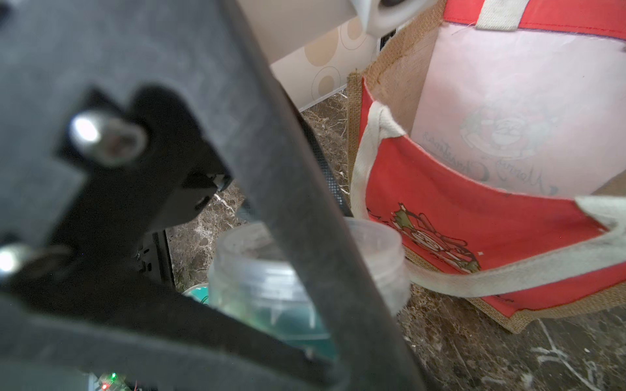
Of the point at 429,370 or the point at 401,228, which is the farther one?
the point at 401,228

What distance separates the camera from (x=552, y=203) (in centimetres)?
11.1

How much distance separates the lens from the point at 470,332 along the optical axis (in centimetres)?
27.0

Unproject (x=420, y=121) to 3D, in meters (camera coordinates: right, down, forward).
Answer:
(0.179, -0.111, 0.360)

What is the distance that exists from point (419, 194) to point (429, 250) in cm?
10.5

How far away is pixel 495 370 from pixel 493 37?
352 millimetres

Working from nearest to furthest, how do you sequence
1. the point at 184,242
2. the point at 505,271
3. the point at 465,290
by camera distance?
the point at 505,271
the point at 465,290
the point at 184,242

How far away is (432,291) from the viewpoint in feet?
0.98

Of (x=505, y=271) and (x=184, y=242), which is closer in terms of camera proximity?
(x=505, y=271)

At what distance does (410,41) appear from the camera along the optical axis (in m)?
0.23

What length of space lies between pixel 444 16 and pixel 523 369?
1.259 feet

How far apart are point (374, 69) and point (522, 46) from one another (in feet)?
0.61

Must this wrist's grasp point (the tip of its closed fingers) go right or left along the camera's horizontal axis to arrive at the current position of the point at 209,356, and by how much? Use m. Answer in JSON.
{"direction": "left", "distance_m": 0.017}

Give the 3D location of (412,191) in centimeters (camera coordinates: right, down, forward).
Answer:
(8.5, -0.2, 18.3)

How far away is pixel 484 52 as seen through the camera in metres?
0.26

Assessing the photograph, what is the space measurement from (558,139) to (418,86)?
169 mm

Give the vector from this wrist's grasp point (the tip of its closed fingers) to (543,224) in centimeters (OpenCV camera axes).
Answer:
(12.9, -3.5, 2.7)

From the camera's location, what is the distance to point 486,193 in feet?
0.41

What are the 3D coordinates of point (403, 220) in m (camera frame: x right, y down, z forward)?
(0.099, 0.027, 0.237)

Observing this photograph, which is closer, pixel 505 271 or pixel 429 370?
pixel 429 370

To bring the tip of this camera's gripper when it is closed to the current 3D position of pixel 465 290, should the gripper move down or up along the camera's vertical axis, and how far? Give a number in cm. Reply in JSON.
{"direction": "down", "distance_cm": 2.0}

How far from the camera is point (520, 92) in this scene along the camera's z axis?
0.26 m

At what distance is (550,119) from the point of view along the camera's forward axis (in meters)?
0.26

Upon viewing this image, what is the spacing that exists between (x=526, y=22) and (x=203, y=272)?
51.7cm

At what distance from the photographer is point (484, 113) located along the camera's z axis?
0.29 metres

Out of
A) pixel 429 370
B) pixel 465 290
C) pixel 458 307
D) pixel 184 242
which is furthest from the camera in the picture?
pixel 184 242

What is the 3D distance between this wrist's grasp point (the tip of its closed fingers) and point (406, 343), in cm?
6.0
